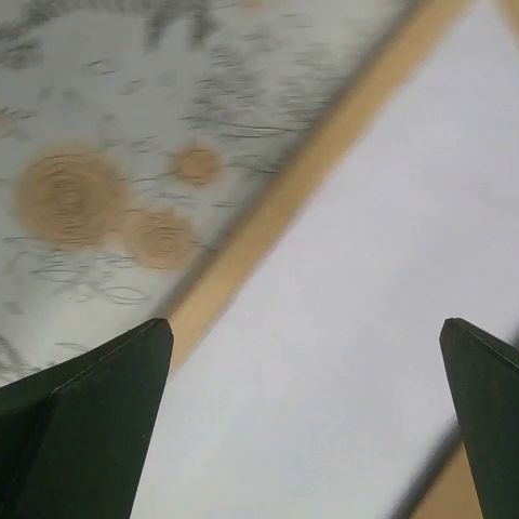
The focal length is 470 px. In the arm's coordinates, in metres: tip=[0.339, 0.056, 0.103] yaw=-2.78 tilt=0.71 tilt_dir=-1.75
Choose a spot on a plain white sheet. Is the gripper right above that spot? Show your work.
Plain white sheet: at (417, 249)
Going straight down, the gripper lands at: (233, 253)
Error right in the picture: about 0.112 m
Error up in the picture: about -0.008 m
Picture right, in the arm's axes = (cos(yaw), sin(yaw)) = (cos(-2.78), sin(-2.78)) = (-0.935, -0.354)
Picture up, in the arm's axes = (-sin(yaw), cos(yaw)) = (0.354, -0.935)
Move = error right * picture right + error up * picture up = 0.112 * (-0.935, -0.354) + (-0.008) * (0.354, -0.935) = (-0.108, -0.032) m
Goal = tip + move = (0.339, 0.056) + (-0.108, -0.032) = (0.231, 0.024) m
Length of the move = sqrt((-0.108)^2 + (-0.032)^2) = 0.113 m
Lined up (within 0.02 m)? 0.113 >= 0.02, so no
